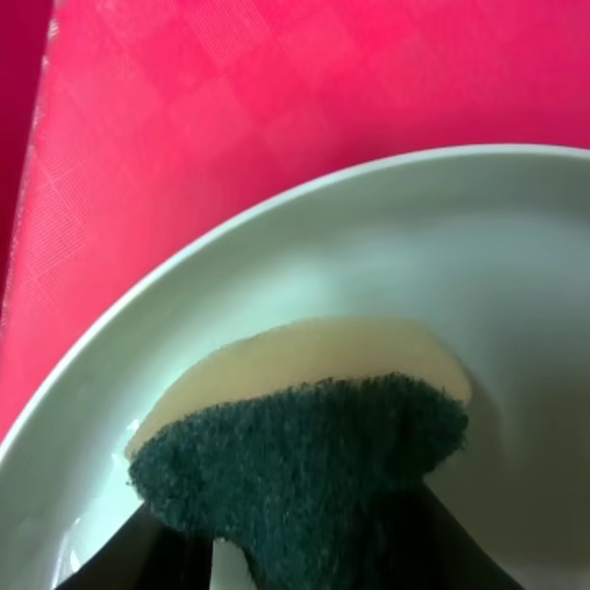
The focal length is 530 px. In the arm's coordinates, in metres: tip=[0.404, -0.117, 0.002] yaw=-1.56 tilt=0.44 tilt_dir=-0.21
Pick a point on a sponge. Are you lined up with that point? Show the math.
Sponge: pixel (292, 436)
Spot straight below the gripper: (290, 485)
Error right in the image ≈ -0.003 m
Error up in the image ≈ 0.015 m
Image right, in the arm's axes = (cos(yaw), sin(yaw)) = (cos(-1.56), sin(-1.56)) = (0.011, -1.000)
Image up, in the arm's axes = (-sin(yaw), cos(yaw)) = (1.000, 0.011)
Move = error right · image right + error up · image up = -0.003 · (0.011, -1.000) + 0.015 · (1.000, 0.011) = (0.015, 0.003) m
Goal = tip + move = (0.404, -0.117) + (0.015, 0.003) = (0.419, -0.114) m
Distance to move = √(0.015² + 0.003²) = 0.015 m
Lined up (within 0.02 m)? 0.015 < 0.02, so yes
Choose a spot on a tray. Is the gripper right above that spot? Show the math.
Tray: pixel (213, 99)
Spot straight below the gripper: (290, 485)
Error right in the image ≈ -0.014 m
Error up in the image ≈ 0.070 m
Image right, in the arm's axes = (cos(yaw), sin(yaw)) = (cos(-1.56), sin(-1.56)) = (0.011, -1.000)
Image up, in the arm's axes = (-sin(yaw), cos(yaw)) = (1.000, 0.011)
Move = error right · image right + error up · image up = -0.014 · (0.011, -1.000) + 0.070 · (1.000, 0.011) = (0.070, 0.015) m
Goal = tip + move = (0.404, -0.117) + (0.070, 0.015) = (0.474, -0.102) m
Distance to move = √(0.070² + 0.015²) = 0.072 m
Lined up (within 0.02 m)? 0.072 ≥ 0.02, so no
